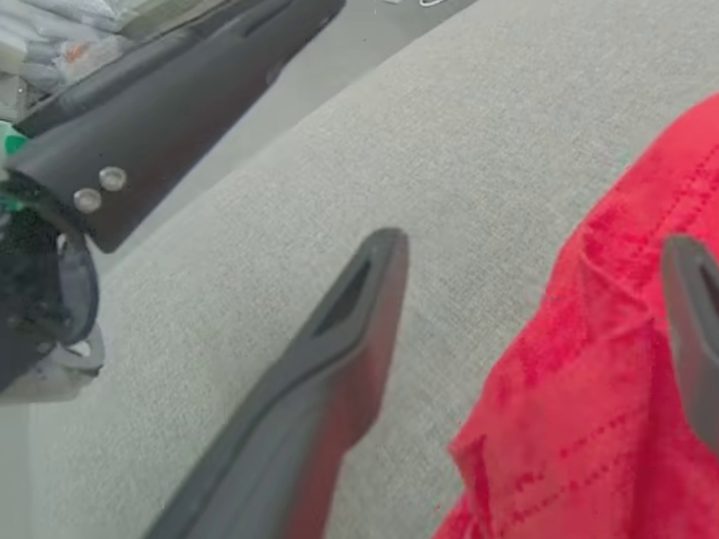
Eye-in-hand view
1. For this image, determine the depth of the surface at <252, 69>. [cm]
Somewhere near 16.0 cm.
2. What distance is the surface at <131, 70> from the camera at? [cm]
About 15.6 cm from the camera.
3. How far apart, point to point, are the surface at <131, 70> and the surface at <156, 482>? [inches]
roughly 7.2 in
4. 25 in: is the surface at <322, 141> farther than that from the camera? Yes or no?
No.
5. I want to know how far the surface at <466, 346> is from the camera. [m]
That's 0.231 m.
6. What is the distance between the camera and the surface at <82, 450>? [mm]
About 334 mm.
